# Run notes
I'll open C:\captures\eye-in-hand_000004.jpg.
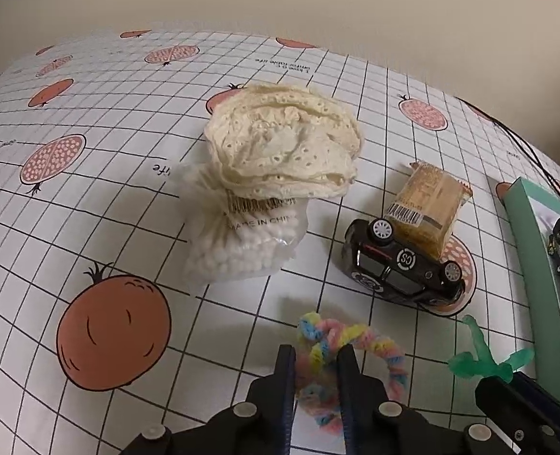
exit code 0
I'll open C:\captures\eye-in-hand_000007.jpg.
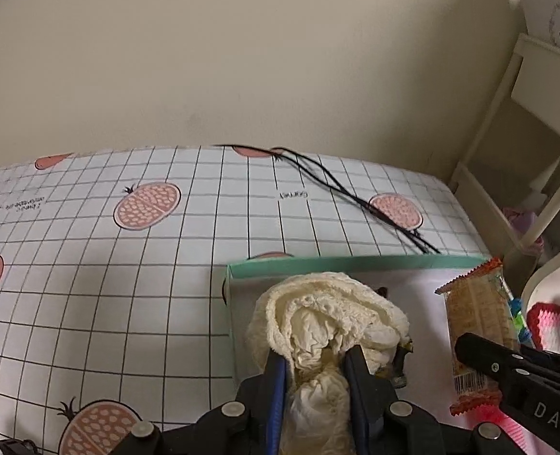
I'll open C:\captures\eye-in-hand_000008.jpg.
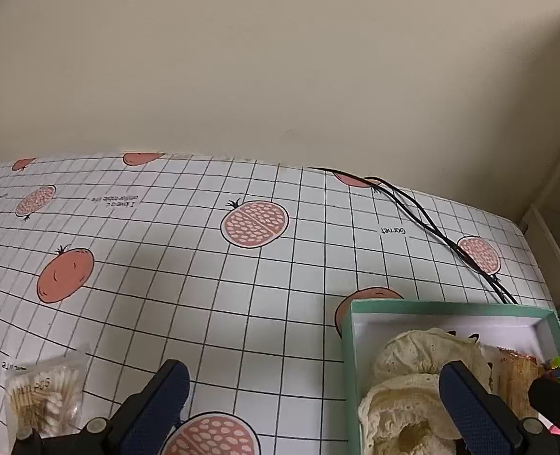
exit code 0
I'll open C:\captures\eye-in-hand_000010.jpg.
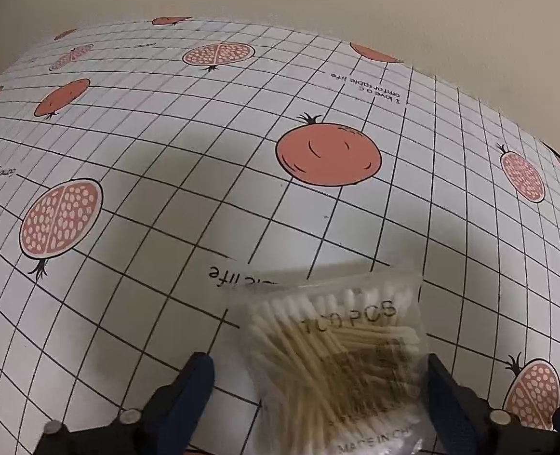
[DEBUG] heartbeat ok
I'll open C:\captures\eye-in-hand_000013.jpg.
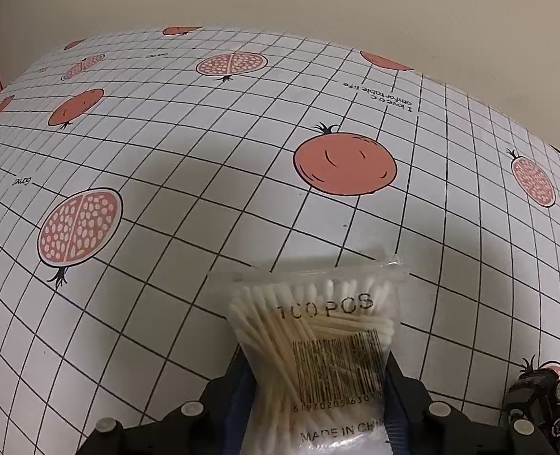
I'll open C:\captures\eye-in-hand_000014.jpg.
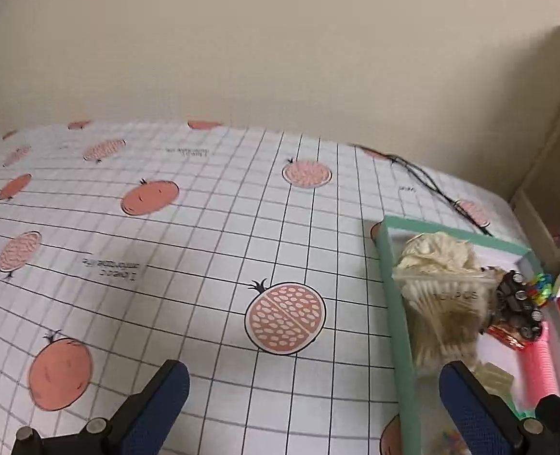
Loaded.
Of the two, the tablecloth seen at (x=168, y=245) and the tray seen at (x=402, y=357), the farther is the tablecloth.
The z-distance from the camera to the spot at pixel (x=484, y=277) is 8 inches.
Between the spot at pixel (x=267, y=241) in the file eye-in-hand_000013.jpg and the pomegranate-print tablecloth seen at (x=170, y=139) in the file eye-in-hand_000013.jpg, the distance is 5 inches.
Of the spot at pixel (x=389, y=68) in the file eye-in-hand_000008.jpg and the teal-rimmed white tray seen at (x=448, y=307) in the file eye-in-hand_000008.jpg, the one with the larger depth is the spot at pixel (x=389, y=68) in the file eye-in-hand_000008.jpg.
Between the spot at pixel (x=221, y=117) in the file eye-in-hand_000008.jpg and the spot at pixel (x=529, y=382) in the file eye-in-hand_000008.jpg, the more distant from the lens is the spot at pixel (x=221, y=117) in the file eye-in-hand_000008.jpg.
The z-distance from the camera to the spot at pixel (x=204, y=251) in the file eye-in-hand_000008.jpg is 10 inches.
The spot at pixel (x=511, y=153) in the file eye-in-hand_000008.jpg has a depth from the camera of 14 inches.
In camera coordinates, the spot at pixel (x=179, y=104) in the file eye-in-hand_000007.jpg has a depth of 15 inches.
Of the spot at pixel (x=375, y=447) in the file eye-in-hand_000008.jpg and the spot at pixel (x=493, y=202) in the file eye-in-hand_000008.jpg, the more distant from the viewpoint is the spot at pixel (x=493, y=202) in the file eye-in-hand_000008.jpg.
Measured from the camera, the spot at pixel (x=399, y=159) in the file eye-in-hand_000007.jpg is 18 inches away.
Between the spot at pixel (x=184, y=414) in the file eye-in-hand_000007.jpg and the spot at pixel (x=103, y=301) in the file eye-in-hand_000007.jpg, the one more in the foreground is the spot at pixel (x=184, y=414) in the file eye-in-hand_000007.jpg.
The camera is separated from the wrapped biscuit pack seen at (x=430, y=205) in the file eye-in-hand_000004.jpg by 6 inches.
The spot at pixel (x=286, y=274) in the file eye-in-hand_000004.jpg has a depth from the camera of 6 inches.
